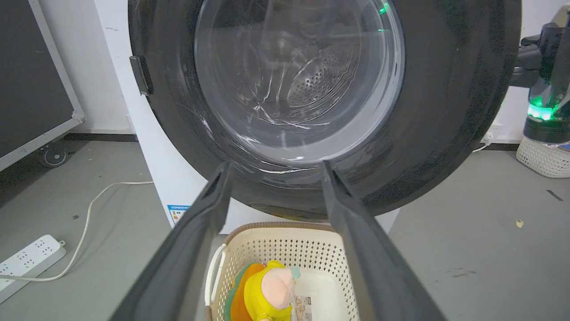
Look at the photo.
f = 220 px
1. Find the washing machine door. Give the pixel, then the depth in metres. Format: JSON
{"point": [298, 89], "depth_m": 0.42}
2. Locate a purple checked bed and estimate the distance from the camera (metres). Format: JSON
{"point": null, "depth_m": null}
